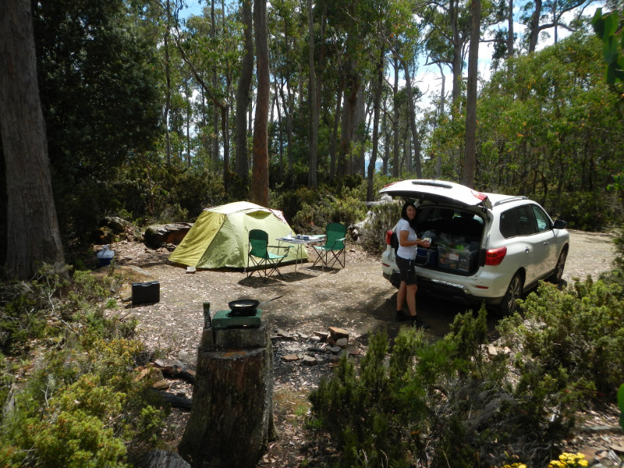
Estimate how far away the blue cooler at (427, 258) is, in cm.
560.9
